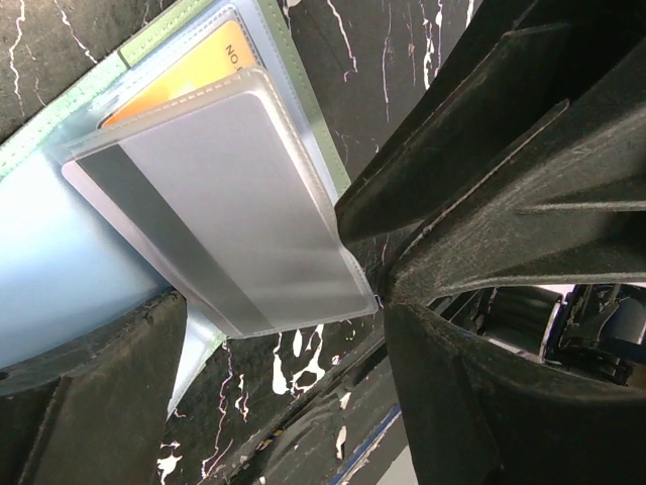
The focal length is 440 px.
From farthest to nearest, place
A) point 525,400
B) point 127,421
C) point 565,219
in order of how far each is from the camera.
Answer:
point 565,219, point 127,421, point 525,400

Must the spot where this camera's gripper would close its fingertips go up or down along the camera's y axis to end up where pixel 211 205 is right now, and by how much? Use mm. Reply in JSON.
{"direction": "up", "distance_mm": 29}

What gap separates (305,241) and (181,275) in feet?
0.14

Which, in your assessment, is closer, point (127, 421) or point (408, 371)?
point (127, 421)

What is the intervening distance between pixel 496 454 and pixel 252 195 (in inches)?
2.93

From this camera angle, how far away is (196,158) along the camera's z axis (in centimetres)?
10.1

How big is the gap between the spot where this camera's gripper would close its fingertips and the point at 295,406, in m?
0.11

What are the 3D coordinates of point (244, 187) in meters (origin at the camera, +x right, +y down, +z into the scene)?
(-0.019, -0.014, 0.107)

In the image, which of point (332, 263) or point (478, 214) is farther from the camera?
point (332, 263)

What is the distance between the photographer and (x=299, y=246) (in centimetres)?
12.1

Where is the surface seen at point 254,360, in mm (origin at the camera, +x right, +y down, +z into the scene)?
(-31, 53, 193)

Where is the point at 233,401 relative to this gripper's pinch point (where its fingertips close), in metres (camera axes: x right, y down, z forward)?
(-0.026, 0.051, 0.041)

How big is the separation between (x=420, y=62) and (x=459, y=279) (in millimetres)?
164

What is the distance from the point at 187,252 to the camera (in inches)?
4.90

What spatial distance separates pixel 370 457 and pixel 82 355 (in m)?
0.29

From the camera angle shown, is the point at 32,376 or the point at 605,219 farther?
the point at 605,219

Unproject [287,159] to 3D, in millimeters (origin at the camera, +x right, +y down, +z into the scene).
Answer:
(-8, -19, 101)

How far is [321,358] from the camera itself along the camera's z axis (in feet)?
0.78

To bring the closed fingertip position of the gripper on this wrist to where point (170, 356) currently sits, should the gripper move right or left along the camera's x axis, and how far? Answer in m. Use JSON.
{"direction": "left", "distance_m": 0.032}

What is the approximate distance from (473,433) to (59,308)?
10.7 centimetres

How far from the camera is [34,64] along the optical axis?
0.10 m

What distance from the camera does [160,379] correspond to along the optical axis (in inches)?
4.65

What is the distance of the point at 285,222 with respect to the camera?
0.377ft

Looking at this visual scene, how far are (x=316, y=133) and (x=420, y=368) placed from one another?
4.30 inches

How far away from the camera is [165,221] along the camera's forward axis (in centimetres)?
11.6

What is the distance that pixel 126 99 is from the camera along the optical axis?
11.5cm

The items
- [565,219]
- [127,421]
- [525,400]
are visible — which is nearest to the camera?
[525,400]
